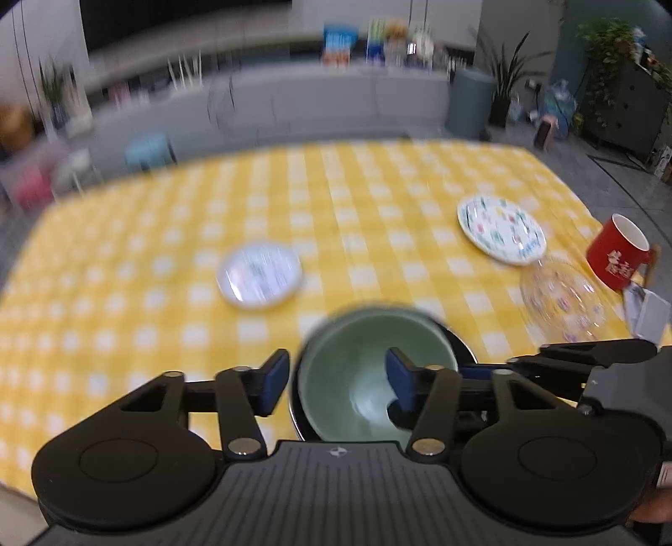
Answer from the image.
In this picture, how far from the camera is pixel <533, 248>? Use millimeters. 392 mm or so.
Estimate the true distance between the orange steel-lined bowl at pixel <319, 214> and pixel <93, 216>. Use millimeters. I can't find the orange steel-lined bowl in this picture.
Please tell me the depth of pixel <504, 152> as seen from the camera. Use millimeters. It's roughly 599 mm from the lens.
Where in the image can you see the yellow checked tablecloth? <168, 269>
